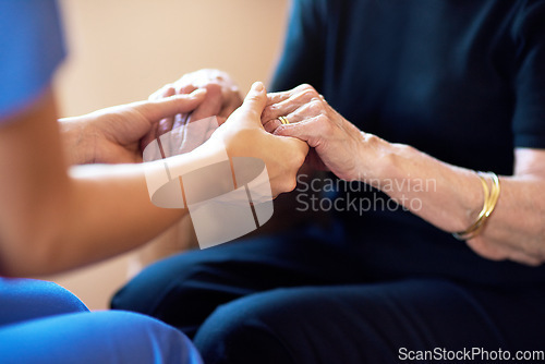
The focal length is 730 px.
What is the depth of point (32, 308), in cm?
53.9
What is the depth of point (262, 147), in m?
0.550
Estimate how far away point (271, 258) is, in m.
0.788
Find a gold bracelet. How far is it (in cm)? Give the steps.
Pixel: (486, 206)
Opposite edges: (468, 239), (496, 174)
Span in pixels = √((496 − 468)² + (239 − 174)²) = 71 px
Real span ≈ 6.3 cm
Distance from the camera = focal length × real span / span in pixels = 730 × 6.3 / 71 = 64.8 cm
